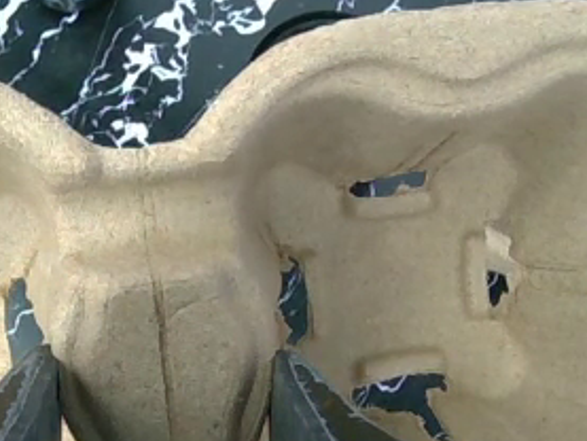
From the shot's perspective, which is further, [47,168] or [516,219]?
[516,219]

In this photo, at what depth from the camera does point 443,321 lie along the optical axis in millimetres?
188

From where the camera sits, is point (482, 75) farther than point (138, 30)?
No

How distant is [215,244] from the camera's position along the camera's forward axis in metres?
0.134

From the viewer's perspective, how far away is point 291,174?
0.167m

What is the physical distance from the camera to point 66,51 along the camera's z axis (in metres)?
0.559

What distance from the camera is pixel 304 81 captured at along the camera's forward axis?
134mm

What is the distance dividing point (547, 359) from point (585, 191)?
0.122 feet

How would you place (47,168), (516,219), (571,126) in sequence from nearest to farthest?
1. (47,168)
2. (571,126)
3. (516,219)

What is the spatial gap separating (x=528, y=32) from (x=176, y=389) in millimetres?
81

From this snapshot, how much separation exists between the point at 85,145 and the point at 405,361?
9.2 cm

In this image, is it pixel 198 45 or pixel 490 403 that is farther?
pixel 198 45

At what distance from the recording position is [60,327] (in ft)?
0.428

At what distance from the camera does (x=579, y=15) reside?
0.143 metres

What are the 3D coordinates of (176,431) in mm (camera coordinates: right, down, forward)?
(-19, 35, 136)

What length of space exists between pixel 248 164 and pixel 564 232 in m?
0.073

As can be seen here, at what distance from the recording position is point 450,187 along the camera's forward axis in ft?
0.597

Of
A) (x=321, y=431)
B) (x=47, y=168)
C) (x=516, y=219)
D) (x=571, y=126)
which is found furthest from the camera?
(x=516, y=219)

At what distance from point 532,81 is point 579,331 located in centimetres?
5.7

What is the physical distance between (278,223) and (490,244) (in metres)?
0.048

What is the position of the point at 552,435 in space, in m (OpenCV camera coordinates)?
(0.053, 0.045, 0.178)

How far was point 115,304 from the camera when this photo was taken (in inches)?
5.09

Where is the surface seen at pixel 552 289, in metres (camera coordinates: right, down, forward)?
(0.053, 0.014, 0.179)
